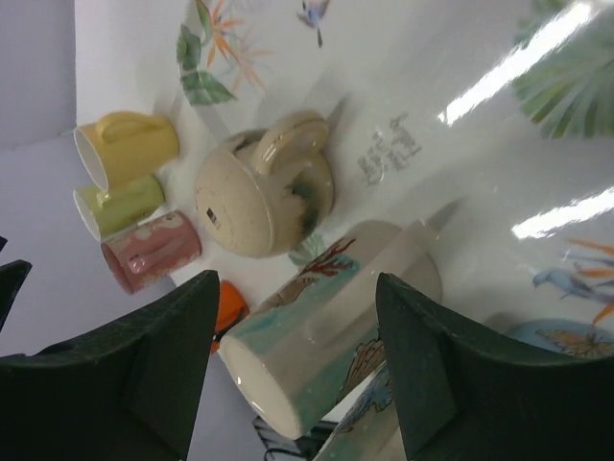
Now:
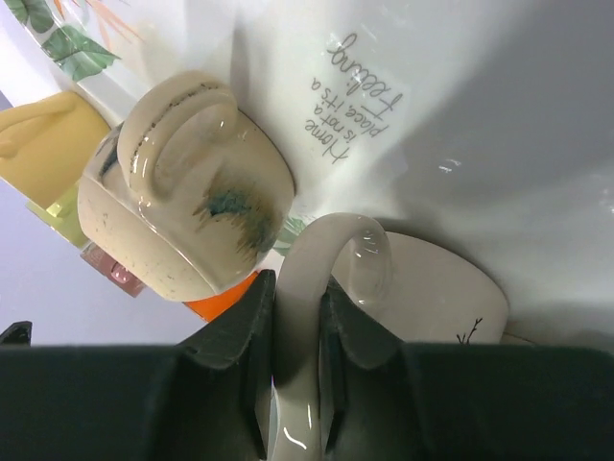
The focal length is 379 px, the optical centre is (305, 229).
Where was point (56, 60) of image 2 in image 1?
[184, 88]
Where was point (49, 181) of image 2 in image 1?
[124, 170]
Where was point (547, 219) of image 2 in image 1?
[481, 226]
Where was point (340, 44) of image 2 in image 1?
[397, 117]
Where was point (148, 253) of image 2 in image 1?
[248, 202]
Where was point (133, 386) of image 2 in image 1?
on the gripper
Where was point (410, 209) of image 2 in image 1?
[407, 222]
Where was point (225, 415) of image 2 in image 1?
on the gripper
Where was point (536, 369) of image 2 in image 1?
on the gripper
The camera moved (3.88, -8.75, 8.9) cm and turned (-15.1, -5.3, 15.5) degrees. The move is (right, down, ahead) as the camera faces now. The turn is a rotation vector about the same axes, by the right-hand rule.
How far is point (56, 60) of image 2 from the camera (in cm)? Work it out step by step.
Same point in image 1: (184, 88)
Lens distortion: small
With the camera's turn undone = (184, 88) rotated by (15.1, 5.3, -15.5) degrees = (158, 6)
Parallax in x = 158 - 56 = 102 px
Pixels from centre = 158 - 305 = -147 px
Depth = (focal length · move right - pixels from centre · move ahead) / parallax = (379 · 3.88 - (-147) · 8.9) / 102 = (1470.52 - (-1308.3)) / 102 = 2778.82 / 102 = 27.2 cm
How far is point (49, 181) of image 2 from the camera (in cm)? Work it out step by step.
Same point in image 1: (124, 170)
Lens distortion: small
With the camera's turn undone = (124, 170) rotated by (15.1, 5.3, -15.5) degrees = (133, 116)
Parallax in x = 133 - 49 = 84 px
Pixels from centre = 133 - 305 = -172 px
Depth = (focal length · move right - pixels from centre · move ahead) / parallax = (379 · 3.88 - (-172) · 8.9) / 84 = (1470.52 - (-1530.8)) / 84 = 3001.32 / 84 = 35.7 cm
